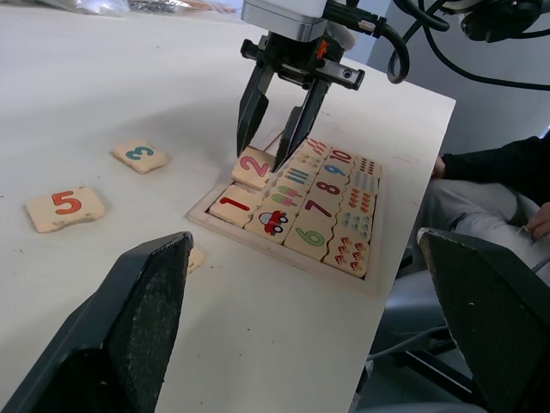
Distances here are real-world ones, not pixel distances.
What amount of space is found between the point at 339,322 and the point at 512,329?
0.425ft

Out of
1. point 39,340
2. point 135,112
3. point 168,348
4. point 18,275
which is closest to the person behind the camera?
point 168,348

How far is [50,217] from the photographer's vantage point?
0.191 m

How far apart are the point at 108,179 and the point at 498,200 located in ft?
3.535

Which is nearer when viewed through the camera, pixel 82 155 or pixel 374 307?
pixel 374 307

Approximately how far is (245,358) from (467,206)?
3.484 feet

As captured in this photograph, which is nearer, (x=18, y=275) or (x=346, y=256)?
(x=18, y=275)

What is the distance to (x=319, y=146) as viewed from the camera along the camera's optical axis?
361 mm

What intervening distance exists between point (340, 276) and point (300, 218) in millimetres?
54

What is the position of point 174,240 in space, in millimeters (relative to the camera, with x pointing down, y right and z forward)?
(9, -27, 93)

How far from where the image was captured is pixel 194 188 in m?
0.252

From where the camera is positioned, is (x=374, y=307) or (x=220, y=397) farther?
(x=374, y=307)

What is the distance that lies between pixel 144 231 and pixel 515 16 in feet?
1.129

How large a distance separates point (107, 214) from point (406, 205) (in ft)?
0.824

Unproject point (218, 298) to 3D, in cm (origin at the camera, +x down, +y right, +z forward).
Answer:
(4.9, -3.0, 18.0)

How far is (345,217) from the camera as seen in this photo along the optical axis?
0.266 m

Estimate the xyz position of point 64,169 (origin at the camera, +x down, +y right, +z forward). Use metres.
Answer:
(-0.025, -0.144, 0.232)

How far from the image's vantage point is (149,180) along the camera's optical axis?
247mm

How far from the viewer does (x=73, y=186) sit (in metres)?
0.220

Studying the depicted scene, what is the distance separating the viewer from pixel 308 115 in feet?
0.818

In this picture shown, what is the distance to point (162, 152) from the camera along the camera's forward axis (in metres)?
0.280

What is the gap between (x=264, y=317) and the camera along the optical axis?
0.178 meters

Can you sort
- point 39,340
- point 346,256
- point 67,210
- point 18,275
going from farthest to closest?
point 346,256 > point 67,210 > point 18,275 > point 39,340
